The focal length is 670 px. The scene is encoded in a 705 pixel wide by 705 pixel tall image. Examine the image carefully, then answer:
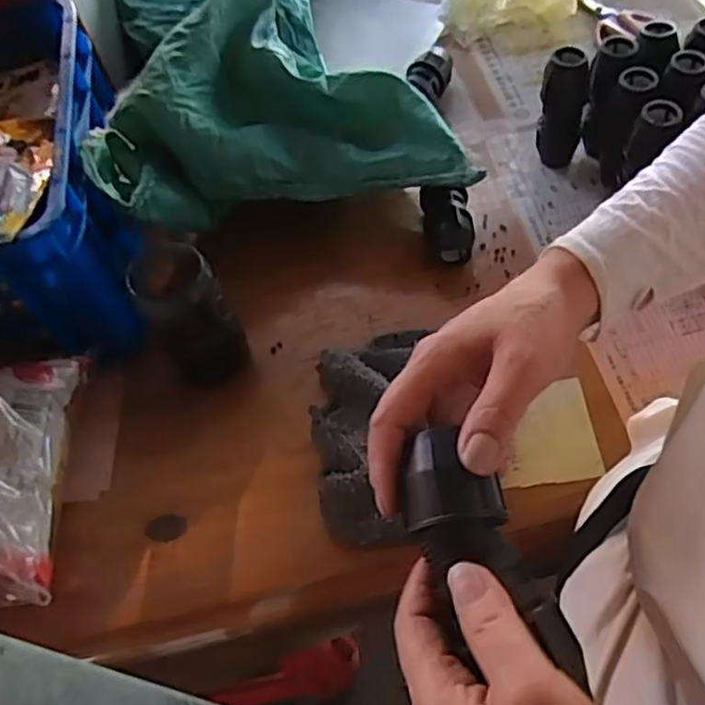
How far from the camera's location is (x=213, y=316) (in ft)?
1.832

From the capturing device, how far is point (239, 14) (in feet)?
2.172

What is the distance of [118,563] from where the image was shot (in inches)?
21.70

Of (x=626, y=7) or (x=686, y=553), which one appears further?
(x=626, y=7)

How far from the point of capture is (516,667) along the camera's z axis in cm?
22.7

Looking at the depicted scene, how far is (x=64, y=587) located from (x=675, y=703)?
1.463 ft

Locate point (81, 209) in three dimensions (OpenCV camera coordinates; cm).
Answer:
(-20.9, -11.0, 56.4)

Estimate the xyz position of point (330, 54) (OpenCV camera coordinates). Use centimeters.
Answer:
(-2.4, -40.6, 96.5)

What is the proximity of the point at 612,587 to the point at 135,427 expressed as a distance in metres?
0.421

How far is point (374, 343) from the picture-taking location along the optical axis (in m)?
0.606

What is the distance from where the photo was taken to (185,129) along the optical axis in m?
0.631

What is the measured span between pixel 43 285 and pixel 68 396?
0.303ft

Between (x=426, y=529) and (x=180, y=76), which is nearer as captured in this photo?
(x=426, y=529)

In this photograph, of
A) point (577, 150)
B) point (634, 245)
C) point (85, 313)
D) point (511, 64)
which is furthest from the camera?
point (511, 64)

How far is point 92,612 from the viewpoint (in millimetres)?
533

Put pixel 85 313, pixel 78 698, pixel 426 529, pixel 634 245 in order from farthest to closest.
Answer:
pixel 85 313
pixel 634 245
pixel 426 529
pixel 78 698

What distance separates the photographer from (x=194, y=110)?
2.082 feet

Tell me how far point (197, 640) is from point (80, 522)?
0.137 meters

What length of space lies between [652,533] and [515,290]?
0.130 meters

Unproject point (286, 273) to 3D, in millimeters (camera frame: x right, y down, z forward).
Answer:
(-63, -77, 693)

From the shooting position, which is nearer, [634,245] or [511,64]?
[634,245]

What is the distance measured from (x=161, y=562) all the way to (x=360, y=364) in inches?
8.68

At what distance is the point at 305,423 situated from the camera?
58.1 centimetres
